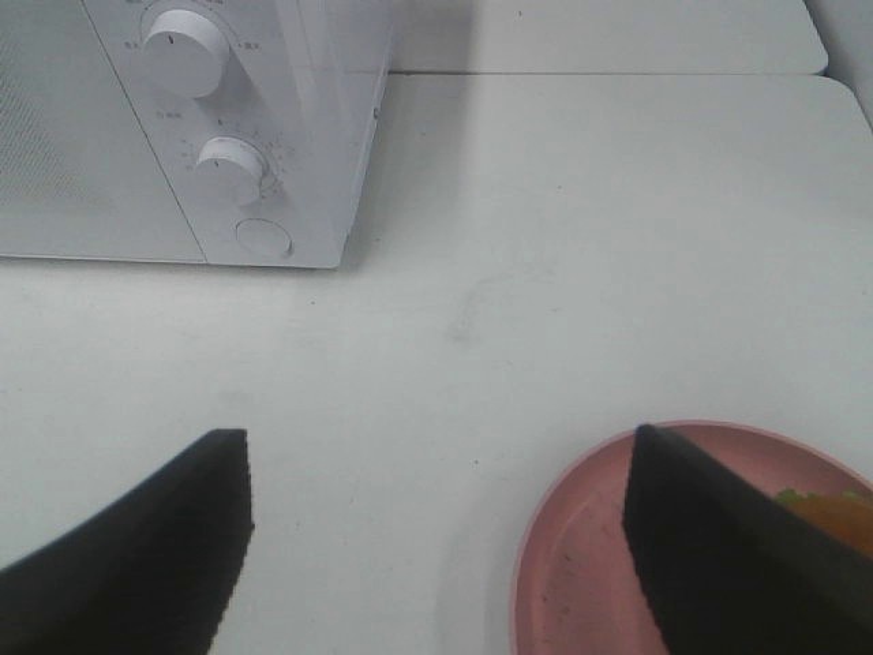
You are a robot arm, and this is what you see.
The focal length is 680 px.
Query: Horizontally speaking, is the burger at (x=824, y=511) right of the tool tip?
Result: yes
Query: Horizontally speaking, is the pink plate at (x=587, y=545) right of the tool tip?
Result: yes
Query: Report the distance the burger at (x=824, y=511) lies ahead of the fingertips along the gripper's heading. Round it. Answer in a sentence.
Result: Along the gripper's pointing direction, the burger at (x=824, y=511) lies ahead of the fingertips by 13 cm.
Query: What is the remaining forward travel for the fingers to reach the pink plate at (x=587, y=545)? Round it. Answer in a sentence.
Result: To be level with the pink plate at (x=587, y=545), the gripper must still advance 19 cm.
